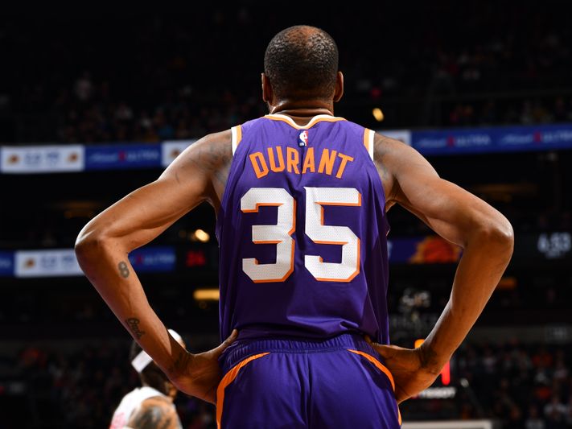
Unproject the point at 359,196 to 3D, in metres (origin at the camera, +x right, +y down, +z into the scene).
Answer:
(0.20, -0.05, 2.51)

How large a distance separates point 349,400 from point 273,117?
0.84 meters

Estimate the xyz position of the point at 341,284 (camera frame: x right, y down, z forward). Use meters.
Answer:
(0.15, 0.19, 2.45)

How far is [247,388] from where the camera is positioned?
2374 millimetres

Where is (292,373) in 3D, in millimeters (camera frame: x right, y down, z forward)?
(16, 405, 2359)

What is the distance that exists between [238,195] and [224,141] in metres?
0.19

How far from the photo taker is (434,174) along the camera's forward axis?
251 centimetres

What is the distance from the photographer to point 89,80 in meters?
29.2

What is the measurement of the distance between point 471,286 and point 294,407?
56 centimetres

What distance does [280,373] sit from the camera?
2356 millimetres

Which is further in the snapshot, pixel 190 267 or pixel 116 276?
pixel 190 267

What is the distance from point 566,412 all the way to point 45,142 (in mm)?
16252

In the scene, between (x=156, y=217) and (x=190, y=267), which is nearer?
(x=156, y=217)

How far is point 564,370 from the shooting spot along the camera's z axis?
1885 centimetres

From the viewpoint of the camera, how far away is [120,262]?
2407mm

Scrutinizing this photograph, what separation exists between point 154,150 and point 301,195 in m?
22.8

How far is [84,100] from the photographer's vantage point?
2820 cm

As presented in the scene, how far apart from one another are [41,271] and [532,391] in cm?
1363

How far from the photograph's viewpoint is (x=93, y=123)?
26885mm

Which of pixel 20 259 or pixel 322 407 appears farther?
pixel 20 259

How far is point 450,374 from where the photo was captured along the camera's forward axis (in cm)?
930
